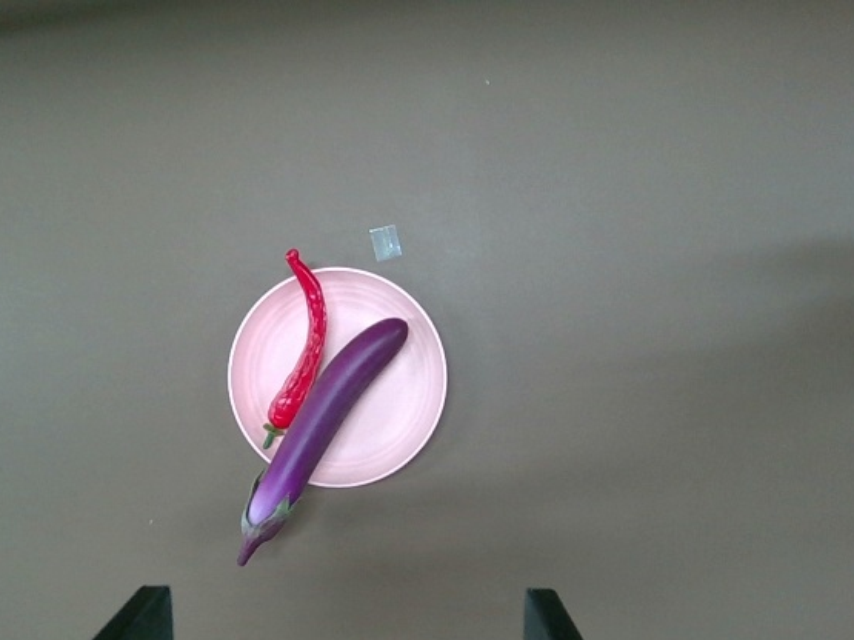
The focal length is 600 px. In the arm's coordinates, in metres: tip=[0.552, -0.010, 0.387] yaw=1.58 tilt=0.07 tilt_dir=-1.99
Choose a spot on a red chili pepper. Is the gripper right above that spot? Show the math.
Red chili pepper: at (282, 411)
Where the gripper would land: (403, 419)
Error right in the image ~ -0.108 m
Error up in the image ~ 0.010 m
Image right, in the arm's axes = (cos(yaw), sin(yaw)) = (cos(1.58), sin(1.58)) = (-0.009, 1.000)
Image up, in the arm's axes = (-sin(yaw), cos(yaw)) = (-1.000, -0.009)
Move = error right * image right + error up * image up = -0.108 * (-0.009, 1.000) + 0.010 * (-1.000, -0.009) = (-0.009, -0.108) m
Goal = tip + move = (0.552, -0.010) + (-0.009, -0.108) = (0.543, -0.118) m
Length of the move = sqrt((-0.009)**2 + (-0.108)**2) = 0.108 m
Lined up (within 0.02 m)? 0.108 >= 0.02, so no
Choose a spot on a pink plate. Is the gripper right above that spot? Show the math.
Pink plate: at (391, 422)
Where the gripper would land: (403, 419)
Error right in the image ~ -0.011 m
Error up in the image ~ -0.003 m
Image right, in the arm's axes = (cos(yaw), sin(yaw)) = (cos(1.58), sin(1.58)) = (-0.009, 1.000)
Image up, in the arm's axes = (-sin(yaw), cos(yaw)) = (-1.000, -0.009)
Move = error right * image right + error up * image up = -0.011 * (-0.009, 1.000) + (-0.003) * (-1.000, -0.009) = (0.003, -0.011) m
Goal = tip + move = (0.552, -0.010) + (0.003, -0.011) = (0.555, -0.021) m
Length of the move = sqrt(0.003**2 + (-0.011)**2) = 0.011 m
Lined up (within 0.02 m)? 0.011 < 0.02, so yes
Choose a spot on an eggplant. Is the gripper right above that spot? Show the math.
Eggplant: at (363, 357)
Where the gripper would land: (403, 419)
Error right in the image ~ -0.032 m
Error up in the image ~ 0.057 m
Image right, in the arm's axes = (cos(yaw), sin(yaw)) = (cos(1.58), sin(1.58)) = (-0.009, 1.000)
Image up, in the arm's axes = (-sin(yaw), cos(yaw)) = (-1.000, -0.009)
Move = error right * image right + error up * image up = -0.032 * (-0.009, 1.000) + 0.057 * (-1.000, -0.009) = (-0.057, -0.033) m
Goal = tip + move = (0.552, -0.010) + (-0.057, -0.033) = (0.495, -0.043) m
Length of the move = sqrt((-0.057)**2 + (-0.033)**2) = 0.066 m
Lined up (within 0.02 m)? 0.066 >= 0.02, so no
